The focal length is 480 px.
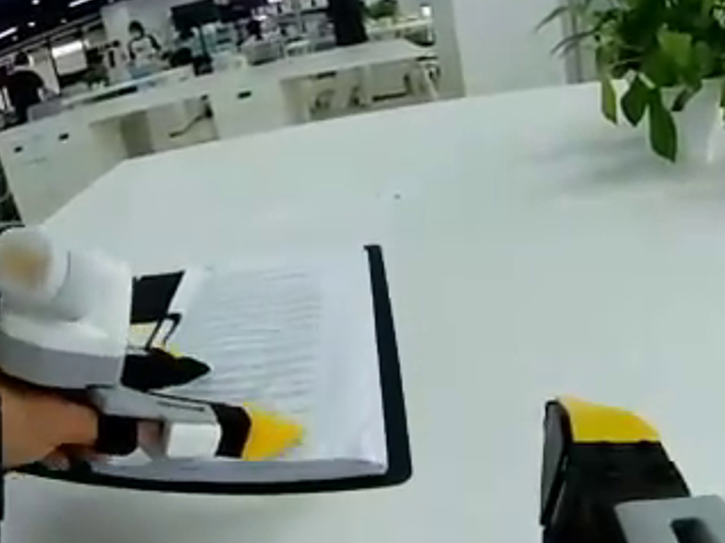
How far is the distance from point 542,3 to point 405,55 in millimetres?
1020

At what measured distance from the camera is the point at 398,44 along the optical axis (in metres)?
2.82

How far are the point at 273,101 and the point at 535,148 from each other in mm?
1893

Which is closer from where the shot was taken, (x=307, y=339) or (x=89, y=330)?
(x=89, y=330)

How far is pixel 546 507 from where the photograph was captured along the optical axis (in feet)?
0.41

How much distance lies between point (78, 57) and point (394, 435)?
19.619 feet

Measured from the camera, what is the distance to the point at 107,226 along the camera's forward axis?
29.70 inches

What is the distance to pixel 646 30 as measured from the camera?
546mm

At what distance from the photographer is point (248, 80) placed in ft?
8.13

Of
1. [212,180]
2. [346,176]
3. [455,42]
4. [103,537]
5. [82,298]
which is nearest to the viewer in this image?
[82,298]

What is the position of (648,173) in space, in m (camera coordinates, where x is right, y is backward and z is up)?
(0.427, -0.604, 0.121)

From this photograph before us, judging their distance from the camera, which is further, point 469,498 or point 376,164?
point 376,164

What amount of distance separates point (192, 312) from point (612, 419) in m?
0.41

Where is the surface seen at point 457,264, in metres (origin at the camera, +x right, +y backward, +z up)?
(0.100, -0.495, 0.005)

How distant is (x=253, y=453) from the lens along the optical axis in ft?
0.86

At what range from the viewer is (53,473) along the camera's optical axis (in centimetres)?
29.3

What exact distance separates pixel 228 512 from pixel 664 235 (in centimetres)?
49.9

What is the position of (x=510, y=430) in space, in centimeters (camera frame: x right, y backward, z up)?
(10.3, -30.5, -10.9)

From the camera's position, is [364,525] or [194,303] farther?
[194,303]

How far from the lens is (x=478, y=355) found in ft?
1.23

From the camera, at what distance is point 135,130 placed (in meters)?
2.97

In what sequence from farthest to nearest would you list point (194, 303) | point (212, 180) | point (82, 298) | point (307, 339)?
point (212, 180)
point (194, 303)
point (307, 339)
point (82, 298)

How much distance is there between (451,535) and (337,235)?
0.41 meters
